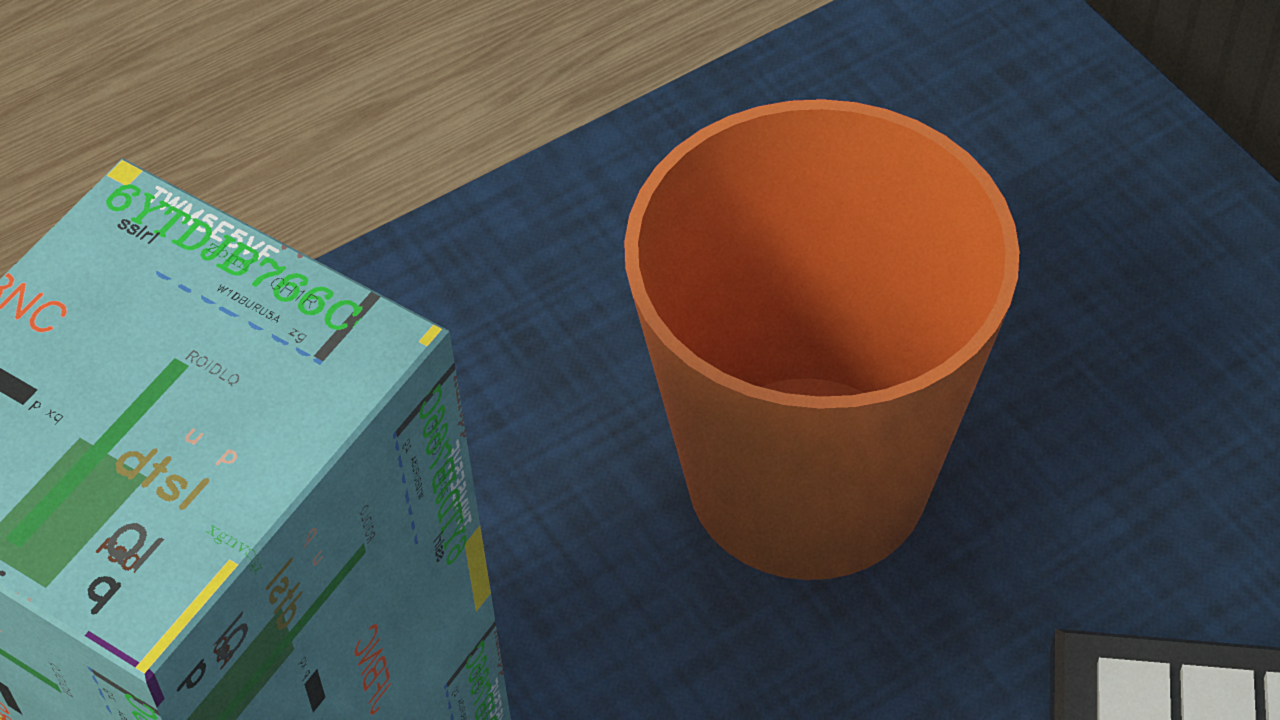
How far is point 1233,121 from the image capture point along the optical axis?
72.7 centimetres

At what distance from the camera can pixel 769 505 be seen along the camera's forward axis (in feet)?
1.75

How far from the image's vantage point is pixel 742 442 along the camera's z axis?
50.9 centimetres

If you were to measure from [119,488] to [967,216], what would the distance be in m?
0.24

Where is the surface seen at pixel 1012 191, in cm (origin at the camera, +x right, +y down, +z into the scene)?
(10.3, -4.6, 63.8)

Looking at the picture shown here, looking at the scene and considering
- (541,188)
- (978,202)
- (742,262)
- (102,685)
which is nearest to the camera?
(102,685)

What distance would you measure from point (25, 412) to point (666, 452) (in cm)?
25.4

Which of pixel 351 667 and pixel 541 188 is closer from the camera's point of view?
pixel 351 667

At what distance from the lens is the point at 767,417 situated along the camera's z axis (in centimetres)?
49.3

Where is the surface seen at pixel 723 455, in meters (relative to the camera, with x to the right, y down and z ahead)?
(0.019, 0.021, 0.521)

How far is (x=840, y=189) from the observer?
0.55m

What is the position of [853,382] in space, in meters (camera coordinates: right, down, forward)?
(0.055, 0.006, 0.595)

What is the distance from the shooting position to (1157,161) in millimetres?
643

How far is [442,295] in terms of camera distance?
62.2 centimetres

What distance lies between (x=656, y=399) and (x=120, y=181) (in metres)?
0.24

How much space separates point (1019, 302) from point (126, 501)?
0.32 m

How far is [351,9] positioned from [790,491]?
106.5 cm

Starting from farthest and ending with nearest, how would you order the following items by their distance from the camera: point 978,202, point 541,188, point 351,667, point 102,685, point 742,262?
point 541,188 > point 742,262 > point 978,202 > point 351,667 > point 102,685

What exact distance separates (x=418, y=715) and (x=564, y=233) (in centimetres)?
22.8

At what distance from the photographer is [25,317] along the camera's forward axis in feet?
1.21

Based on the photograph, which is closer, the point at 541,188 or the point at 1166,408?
the point at 1166,408

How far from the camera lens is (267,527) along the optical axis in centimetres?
34.6
